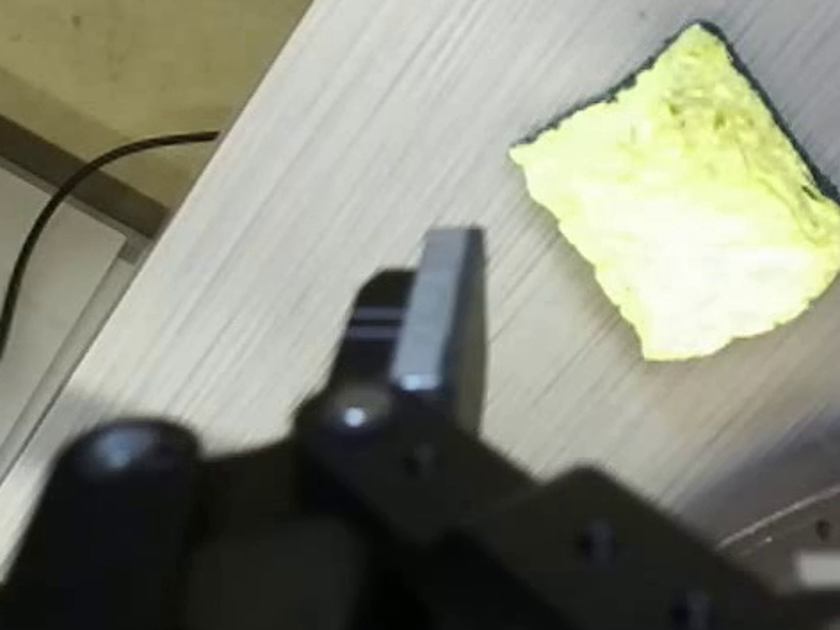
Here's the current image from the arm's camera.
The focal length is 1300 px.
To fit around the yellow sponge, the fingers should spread 52 millimeters.
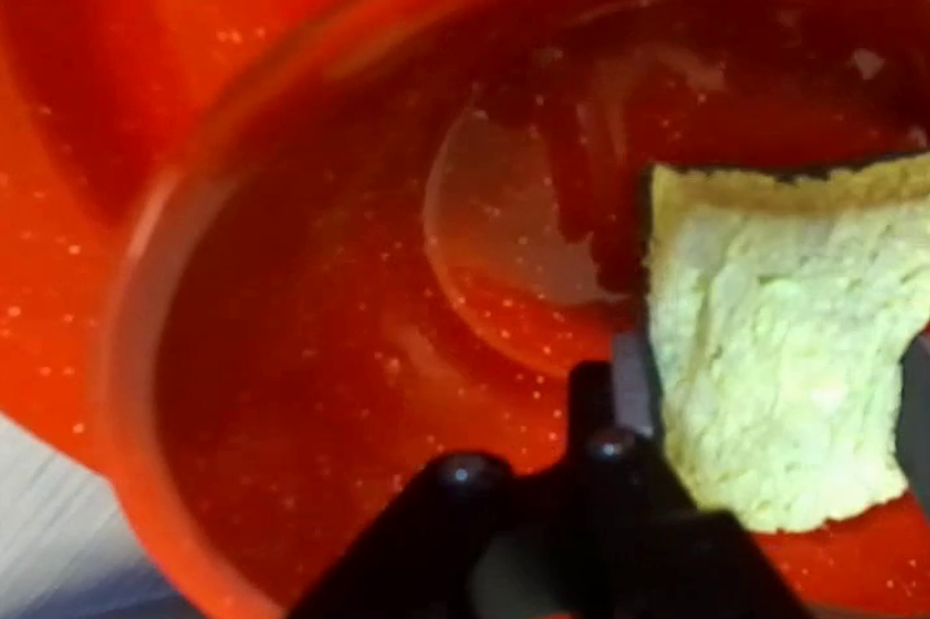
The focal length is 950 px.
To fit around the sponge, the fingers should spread 45 millimeters.
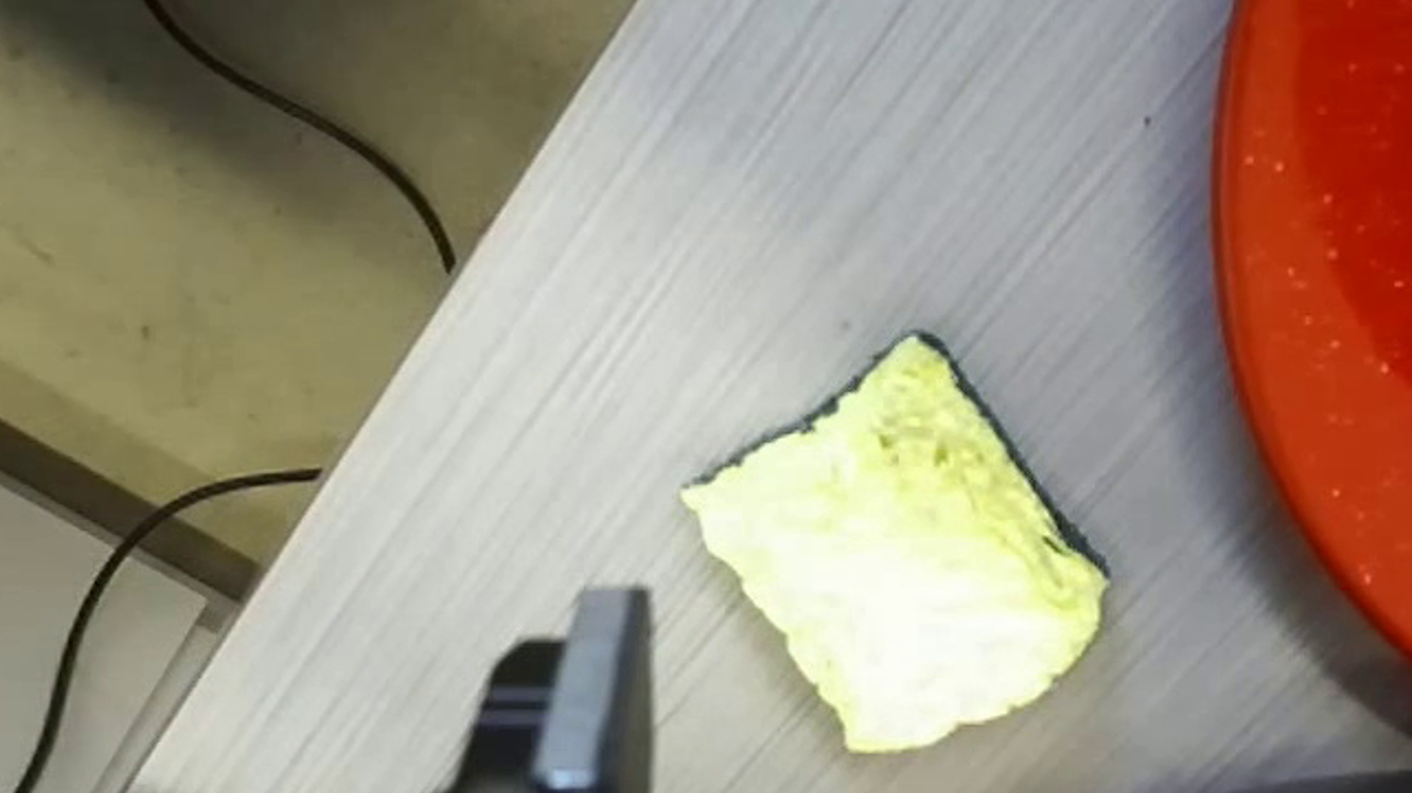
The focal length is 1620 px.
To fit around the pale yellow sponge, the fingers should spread 53 millimeters.
